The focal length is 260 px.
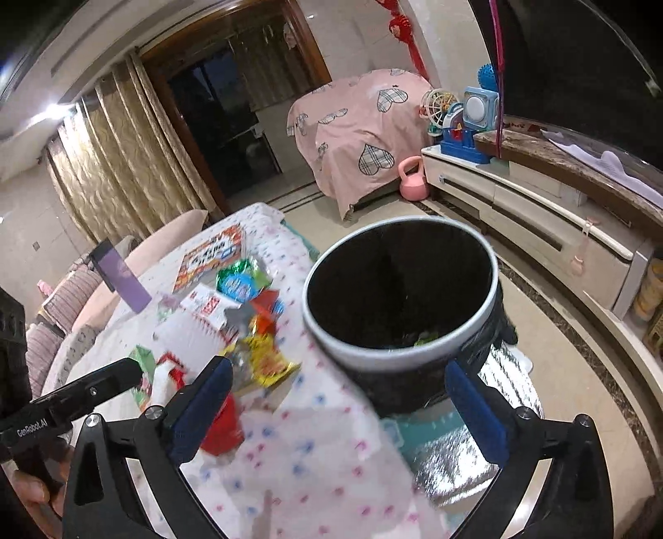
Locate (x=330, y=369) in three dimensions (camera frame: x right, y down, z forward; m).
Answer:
(-0.006, 0.076, 0.220)

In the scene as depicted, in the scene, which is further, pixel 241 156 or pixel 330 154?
pixel 241 156

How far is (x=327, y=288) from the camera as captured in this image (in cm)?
30.5

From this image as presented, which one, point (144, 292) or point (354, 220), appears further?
point (354, 220)

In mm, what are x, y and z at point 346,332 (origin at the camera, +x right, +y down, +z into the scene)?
(13, 62, 325)

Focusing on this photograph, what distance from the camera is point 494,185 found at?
0.759 m

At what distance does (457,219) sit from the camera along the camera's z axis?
1143 mm

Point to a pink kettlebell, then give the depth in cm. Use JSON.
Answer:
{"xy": [412, 183], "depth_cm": 133.6}

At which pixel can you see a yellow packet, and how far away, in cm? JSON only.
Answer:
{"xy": [269, 361], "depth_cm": 22.2}

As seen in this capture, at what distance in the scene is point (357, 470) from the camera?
14.6 cm

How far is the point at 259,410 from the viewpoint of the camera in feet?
0.690

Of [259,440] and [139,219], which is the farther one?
[139,219]

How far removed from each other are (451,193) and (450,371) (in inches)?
47.89

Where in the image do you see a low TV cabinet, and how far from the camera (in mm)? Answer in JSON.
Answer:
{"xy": [539, 224], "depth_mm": 609}

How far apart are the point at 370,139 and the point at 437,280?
1193 millimetres

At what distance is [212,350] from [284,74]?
365.5 centimetres

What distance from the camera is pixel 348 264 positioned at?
32.6cm

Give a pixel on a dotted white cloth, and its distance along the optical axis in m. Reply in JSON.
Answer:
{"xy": [298, 464], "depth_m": 0.161}

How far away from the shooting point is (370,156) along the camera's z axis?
127.1 centimetres

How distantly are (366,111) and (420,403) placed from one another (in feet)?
5.072

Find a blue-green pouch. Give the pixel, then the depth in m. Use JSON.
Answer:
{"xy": [240, 282], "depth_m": 0.321}

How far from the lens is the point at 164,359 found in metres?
0.275
